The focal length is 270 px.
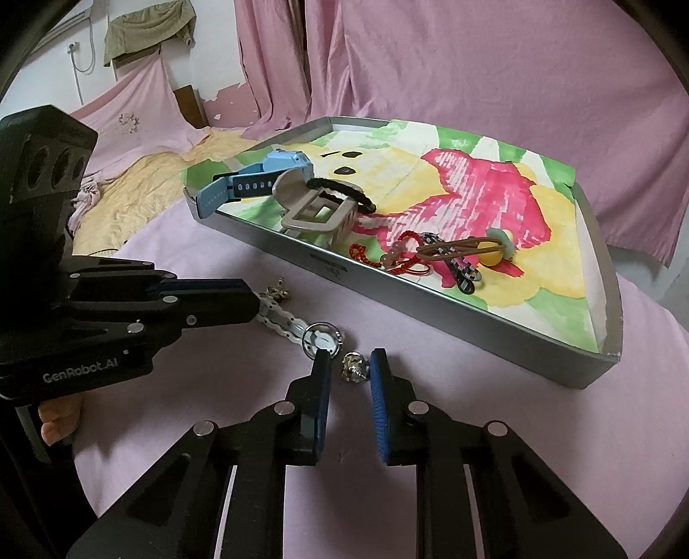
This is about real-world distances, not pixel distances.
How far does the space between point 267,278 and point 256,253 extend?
1.14 inches

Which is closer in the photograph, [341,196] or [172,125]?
[341,196]

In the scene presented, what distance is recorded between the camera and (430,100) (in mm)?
680

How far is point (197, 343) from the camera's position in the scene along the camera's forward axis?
14.0 cm

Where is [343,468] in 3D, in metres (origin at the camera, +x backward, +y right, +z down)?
(-0.096, -0.001, 0.078)

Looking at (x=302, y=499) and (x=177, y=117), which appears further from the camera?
(x=177, y=117)

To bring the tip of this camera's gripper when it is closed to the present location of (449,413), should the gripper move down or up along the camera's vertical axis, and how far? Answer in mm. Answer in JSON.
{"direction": "down", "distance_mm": 21}

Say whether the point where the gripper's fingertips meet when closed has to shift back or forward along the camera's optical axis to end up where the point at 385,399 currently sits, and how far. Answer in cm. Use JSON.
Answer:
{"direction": "back", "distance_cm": 4.4}

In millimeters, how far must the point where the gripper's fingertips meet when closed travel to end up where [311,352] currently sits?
20

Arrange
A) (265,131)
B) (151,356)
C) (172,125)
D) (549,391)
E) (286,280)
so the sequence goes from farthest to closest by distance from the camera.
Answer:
(172,125) > (265,131) > (286,280) > (549,391) > (151,356)

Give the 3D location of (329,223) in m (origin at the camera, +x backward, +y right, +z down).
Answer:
(-0.150, -0.010, -0.038)

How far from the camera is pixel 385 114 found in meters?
0.761

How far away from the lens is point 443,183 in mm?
236

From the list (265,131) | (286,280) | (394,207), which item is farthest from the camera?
(265,131)

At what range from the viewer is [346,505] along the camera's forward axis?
0.085 m

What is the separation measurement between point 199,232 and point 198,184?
0.050 metres

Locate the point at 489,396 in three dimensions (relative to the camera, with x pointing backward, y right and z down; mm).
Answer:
(-110, 71, 53)

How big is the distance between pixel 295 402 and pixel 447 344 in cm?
8.6

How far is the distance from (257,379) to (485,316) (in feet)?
0.371

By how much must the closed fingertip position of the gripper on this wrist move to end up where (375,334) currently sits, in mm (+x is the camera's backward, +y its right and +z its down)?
(-8, 14, -13)

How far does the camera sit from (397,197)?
0.721ft

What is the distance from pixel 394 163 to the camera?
10.47 inches

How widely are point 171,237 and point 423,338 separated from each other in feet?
0.791

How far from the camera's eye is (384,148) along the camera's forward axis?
0.948 feet

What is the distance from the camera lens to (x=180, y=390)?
12.1 cm

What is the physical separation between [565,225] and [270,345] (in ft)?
0.888

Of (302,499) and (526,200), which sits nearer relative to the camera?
(302,499)
